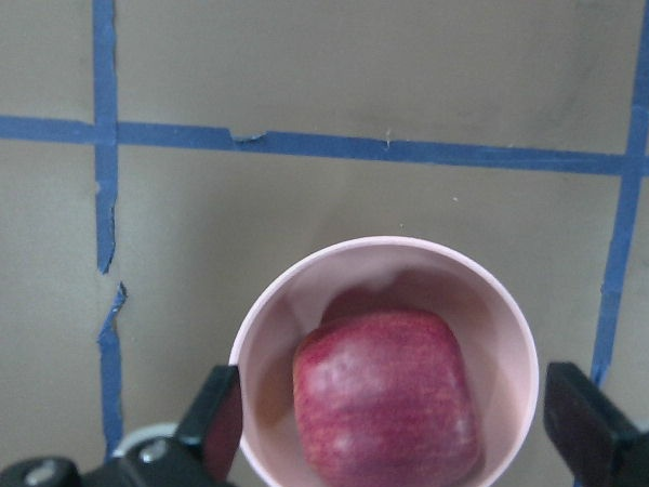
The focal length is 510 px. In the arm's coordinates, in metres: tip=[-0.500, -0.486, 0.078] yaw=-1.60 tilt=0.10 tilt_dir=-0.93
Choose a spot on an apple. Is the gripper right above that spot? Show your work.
Apple: pixel (385, 413)
Spot straight below the gripper: (380, 347)
Error right in the image ≈ 0.001 m
Error up in the image ≈ -0.023 m
Image right, in the arm's axes = (cos(yaw), sin(yaw)) = (cos(-1.60), sin(-1.60)) = (-0.029, -1.000)
Image up, in the arm's axes = (-sin(yaw), cos(yaw)) = (1.000, -0.029)
Move = error right × image right + error up × image up = 0.001 × (-0.029, -1.000) + (-0.023) × (1.000, -0.029) = (-0.023, 0.000) m
New position = tip + move = (-0.500, -0.486) + (-0.023, 0.000) = (-0.523, -0.486) m
Distance to move = √((-0.023)² + 0.000²) = 0.023 m
Lined up (within 0.02 m)? 0.023 ≥ 0.02, so no
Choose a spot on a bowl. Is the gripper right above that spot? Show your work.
Bowl: pixel (361, 275)
Spot straight below the gripper: (380, 347)
Error right in the image ≈ -0.004 m
Error up in the image ≈ 0.021 m
Image right, in the arm's axes = (cos(yaw), sin(yaw)) = (cos(-1.60), sin(-1.60)) = (-0.029, -1.000)
Image up, in the arm's axes = (-sin(yaw), cos(yaw)) = (1.000, -0.029)
Move = error right × image right + error up × image up = -0.004 × (-0.029, -1.000) + 0.021 × (1.000, -0.029) = (0.021, 0.003) m
New position = tip + move = (-0.500, -0.486) + (0.021, 0.003) = (-0.479, -0.483) m
Distance to move = √(0.021² + 0.003²) = 0.021 m
Lined up (within 0.02 m)? 0.021 ≥ 0.02, so no
